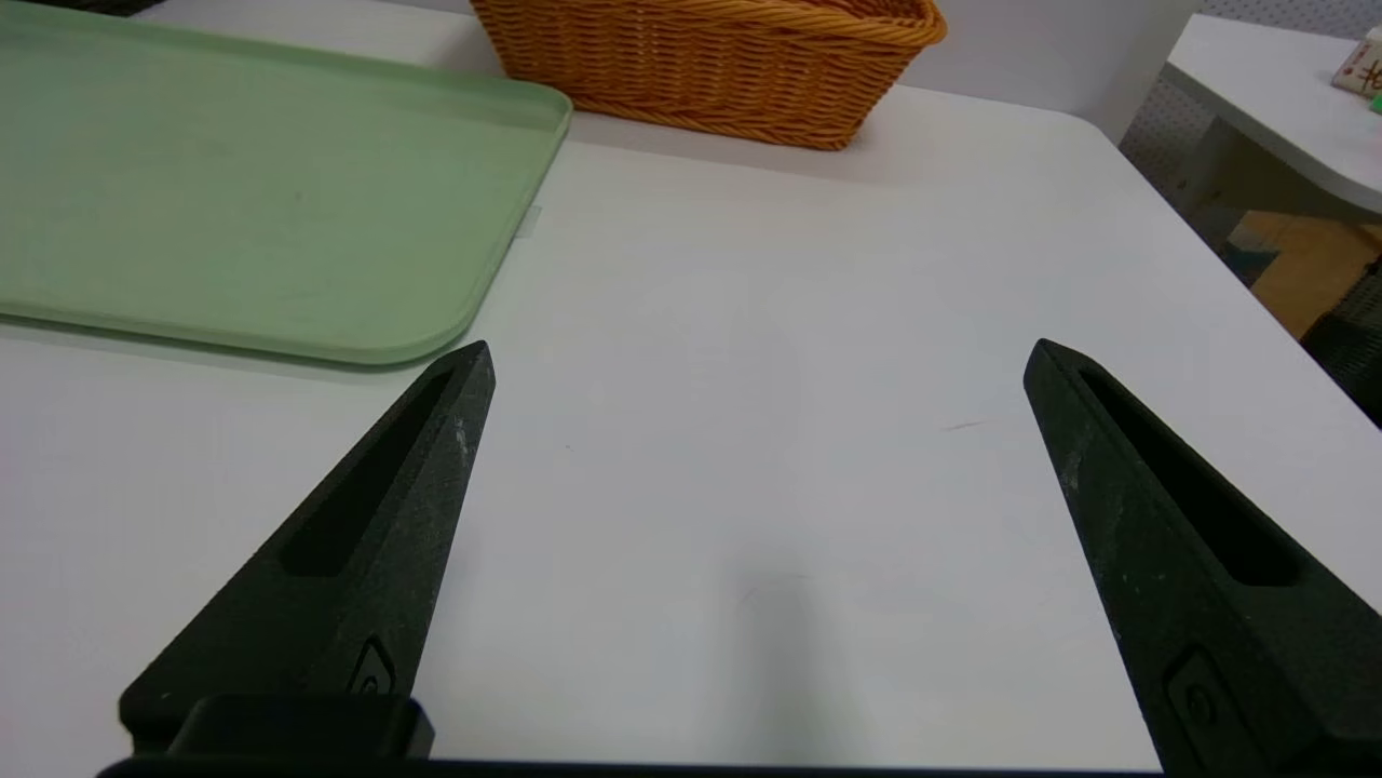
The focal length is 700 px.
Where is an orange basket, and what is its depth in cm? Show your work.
Position in the image: (770, 71)
Edges: (509, 74), (900, 74)
Size in the image = 900 - 509 = 391 px
True size ≈ 23.9 cm
Distance = focal length · true size / size in the image = 700 · 23.9 / 391 = 42.8 cm
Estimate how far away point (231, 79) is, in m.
0.410
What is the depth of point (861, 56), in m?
0.390
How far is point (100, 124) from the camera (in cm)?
35.4
